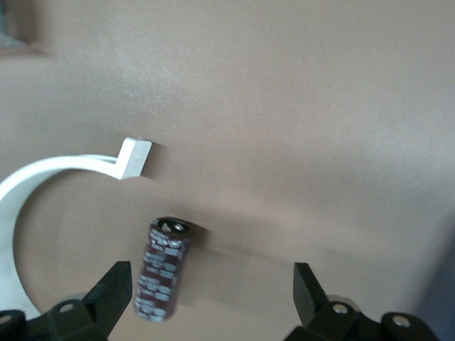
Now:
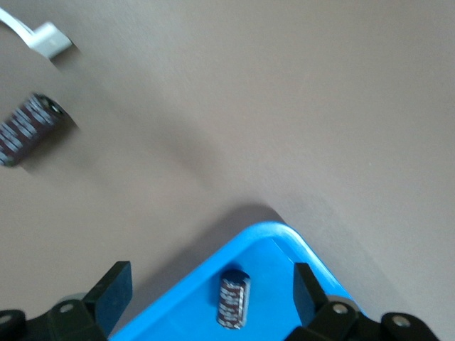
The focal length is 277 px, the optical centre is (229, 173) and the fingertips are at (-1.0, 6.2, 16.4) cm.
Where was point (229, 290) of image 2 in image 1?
out of view
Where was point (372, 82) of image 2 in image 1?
out of view
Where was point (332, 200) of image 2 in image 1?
out of view
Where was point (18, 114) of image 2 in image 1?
[149, 259]
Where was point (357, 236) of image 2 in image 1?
out of view
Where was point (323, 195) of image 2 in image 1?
out of view
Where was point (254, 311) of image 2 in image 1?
out of view
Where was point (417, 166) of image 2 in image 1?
out of view
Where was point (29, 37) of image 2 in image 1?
[114, 167]
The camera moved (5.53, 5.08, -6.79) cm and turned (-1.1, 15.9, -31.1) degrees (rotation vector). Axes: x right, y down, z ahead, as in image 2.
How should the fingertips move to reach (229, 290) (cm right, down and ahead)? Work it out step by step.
In image 1: out of view, so can't triangulate
Depth by eye: about 25.0 cm
Right of the camera = (x - centre x) * depth / focal length = (229 - 229) * 25.0 / 277 = 0.0 cm
Down from the camera = (y - centre y) * depth / focal length = (290 - 173) * 25.0 / 277 = 10.6 cm
From the fingertips = (right, down, depth) - fingertips = (0.0, 10.6, 25.0) - (-1.0, 6.2, 16.4) = (1.0, 4.4, 8.6) cm
If I closed now, would that point be between the fingertips? no
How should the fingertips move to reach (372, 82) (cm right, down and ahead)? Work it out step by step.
In image 1: out of view, so can't triangulate
Depth by eye: about 25.9 cm
Right of the camera: about 13.6 cm
Down from the camera: about -8.6 cm
From the fingertips = (right, down, depth) - fingertips = (13.6, -8.6, 25.9) - (-1.0, 6.2, 16.4) = (14.6, -14.8, 9.5) cm
If I closed now, would that point be between the fingertips? no
